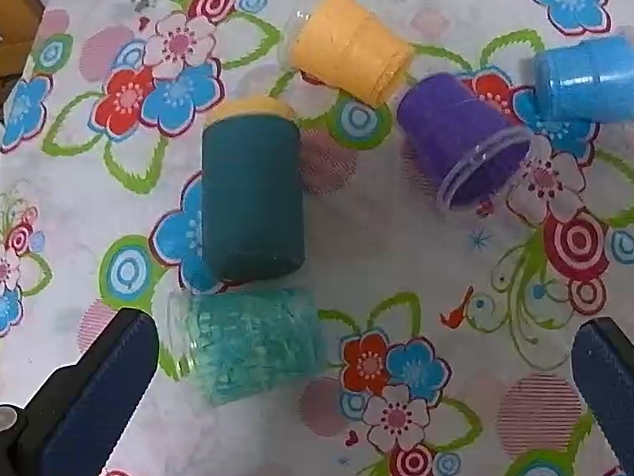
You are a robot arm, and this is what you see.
Starting from the orange cup at 351,47, which way in the image do you go to reach the purple cup at 463,141: up or down?
A) down
B) up
A

Is the orange cup at 351,47 slimmer than 3 centimetres?
A) No
B) Yes
A

I'm curious, is the purple cup at 463,141 wider than 10 centimetres?
A) No
B) Yes
A

The dark teal cup at 253,193 stays put; if you carried the blue cup at 594,78 there, would you move it right or left across the image?
A) left
B) right
A

